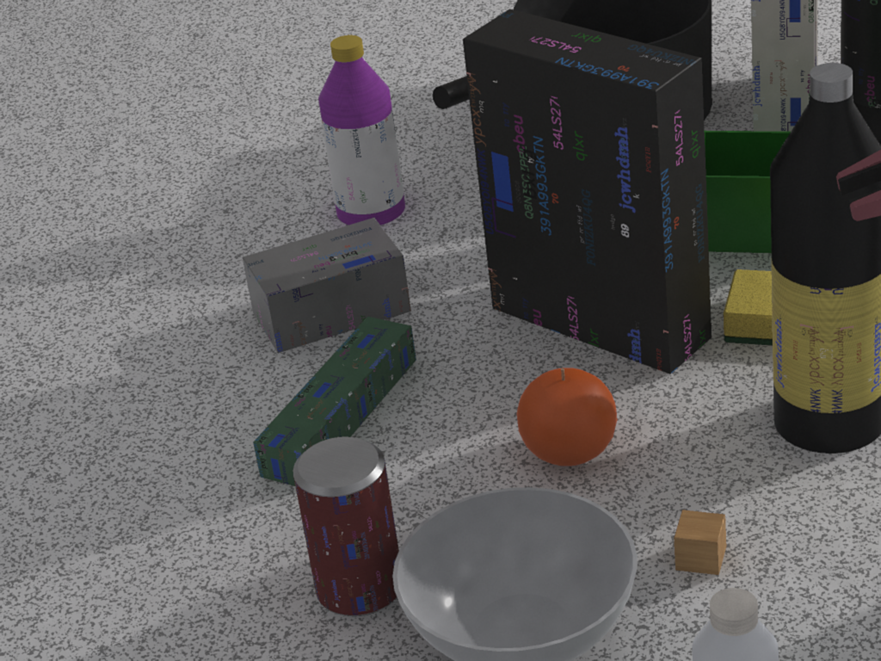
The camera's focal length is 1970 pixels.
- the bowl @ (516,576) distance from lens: 145cm
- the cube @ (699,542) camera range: 143cm
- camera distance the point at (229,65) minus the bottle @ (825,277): 77cm
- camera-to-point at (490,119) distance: 164cm
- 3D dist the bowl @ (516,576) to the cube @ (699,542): 14cm
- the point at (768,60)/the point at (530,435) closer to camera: The point at (530,435)
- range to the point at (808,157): 142cm
